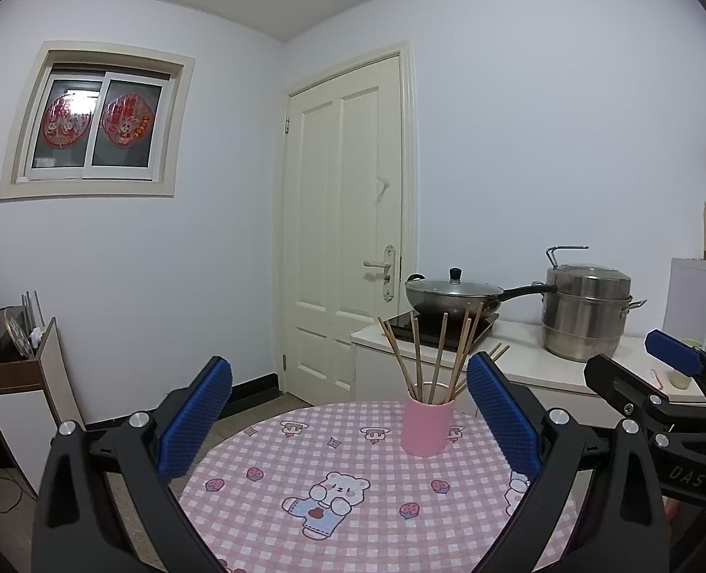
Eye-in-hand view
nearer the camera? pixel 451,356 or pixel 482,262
Of pixel 451,356 and pixel 482,262, the shallower in depth is pixel 451,356.
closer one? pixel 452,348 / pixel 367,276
Pixel 452,348 and pixel 367,276 differ in depth, and the closer of them is pixel 452,348.
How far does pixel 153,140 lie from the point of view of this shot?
Looking through the camera, pixel 153,140 is about 1.20 m away.
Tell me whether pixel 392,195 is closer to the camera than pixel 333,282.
yes
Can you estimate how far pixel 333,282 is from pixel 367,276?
Pixel 367,276 and pixel 333,282 sit about 0.23 m from each other.
